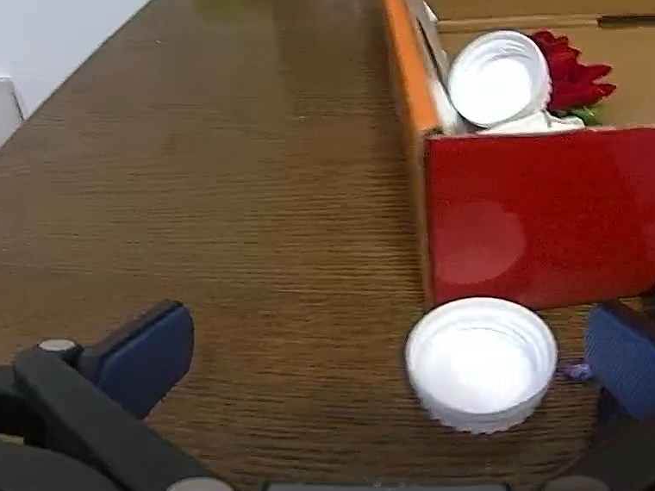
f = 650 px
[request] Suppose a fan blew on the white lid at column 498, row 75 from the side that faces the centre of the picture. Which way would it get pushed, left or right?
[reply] Right
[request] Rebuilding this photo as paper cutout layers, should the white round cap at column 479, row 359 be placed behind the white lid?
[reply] No
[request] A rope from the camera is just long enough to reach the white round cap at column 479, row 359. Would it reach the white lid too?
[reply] No
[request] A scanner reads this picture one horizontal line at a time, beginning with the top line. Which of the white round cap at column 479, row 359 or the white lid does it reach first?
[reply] The white lid
